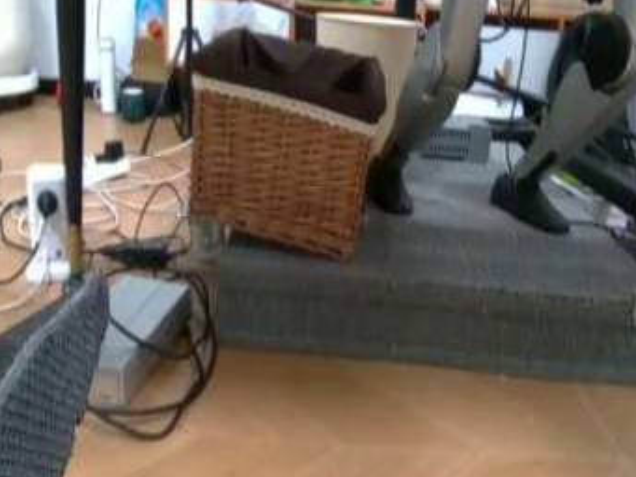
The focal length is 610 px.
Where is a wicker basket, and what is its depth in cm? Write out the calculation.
Position in the image: (278, 161)
Endpoints: (194, 148), (364, 191)
Apparent size = sqrt((364 - 194)^2 + (191 - 148)^2) = 175 px
Actual size: about 28.8 cm
Depth = focal length * actual size / apparent size = 610 * 28.8 / 175 = 100.4 cm
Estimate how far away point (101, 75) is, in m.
2.45
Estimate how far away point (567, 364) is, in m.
1.00
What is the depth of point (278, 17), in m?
2.27
